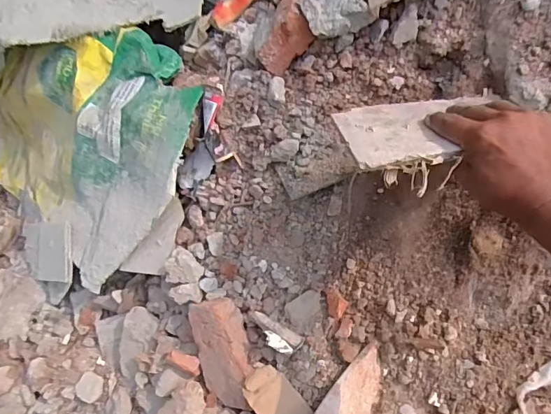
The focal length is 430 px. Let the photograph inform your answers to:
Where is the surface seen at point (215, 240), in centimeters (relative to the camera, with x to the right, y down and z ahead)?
(-8.1, 5.0, 61.6)

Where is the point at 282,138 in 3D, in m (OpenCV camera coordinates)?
(0.011, -0.085, 0.569)

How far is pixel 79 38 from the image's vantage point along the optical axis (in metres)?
0.718

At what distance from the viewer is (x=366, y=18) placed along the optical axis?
523 mm

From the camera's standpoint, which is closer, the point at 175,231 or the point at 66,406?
the point at 175,231

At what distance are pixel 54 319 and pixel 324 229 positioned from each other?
49.4 cm

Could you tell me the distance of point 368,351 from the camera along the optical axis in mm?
580

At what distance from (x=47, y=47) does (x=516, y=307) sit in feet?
2.625

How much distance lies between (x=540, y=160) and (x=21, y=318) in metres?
0.820

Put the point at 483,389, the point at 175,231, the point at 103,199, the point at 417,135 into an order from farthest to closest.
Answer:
the point at 103,199 → the point at 175,231 → the point at 483,389 → the point at 417,135

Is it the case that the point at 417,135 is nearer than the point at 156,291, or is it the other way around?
the point at 417,135

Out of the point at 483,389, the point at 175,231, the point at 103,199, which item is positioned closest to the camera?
the point at 483,389

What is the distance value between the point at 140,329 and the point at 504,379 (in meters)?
0.531

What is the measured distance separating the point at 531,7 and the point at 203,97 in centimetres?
40.5

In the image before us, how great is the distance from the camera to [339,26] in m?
0.529

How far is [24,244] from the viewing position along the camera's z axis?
34.51 inches

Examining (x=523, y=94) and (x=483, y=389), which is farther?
(x=483, y=389)

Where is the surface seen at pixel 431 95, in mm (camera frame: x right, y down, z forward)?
(199, -140, 546)

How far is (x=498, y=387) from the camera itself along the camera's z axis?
52.3 centimetres

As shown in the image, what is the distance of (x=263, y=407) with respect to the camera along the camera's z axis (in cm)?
54.2

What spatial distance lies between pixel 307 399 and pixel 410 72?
453mm

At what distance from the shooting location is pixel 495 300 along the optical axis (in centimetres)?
56.0

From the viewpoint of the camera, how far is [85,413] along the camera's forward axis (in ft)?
2.389
